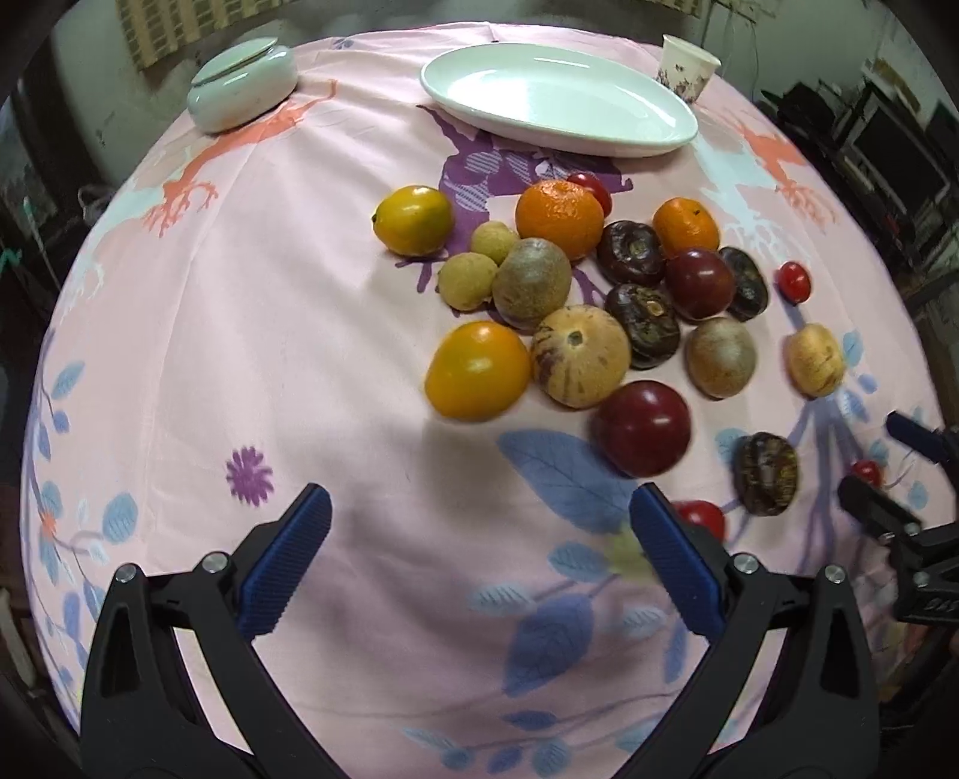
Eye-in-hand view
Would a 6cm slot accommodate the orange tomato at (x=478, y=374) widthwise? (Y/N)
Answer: Y
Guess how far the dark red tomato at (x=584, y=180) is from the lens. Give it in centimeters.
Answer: 19.0cm
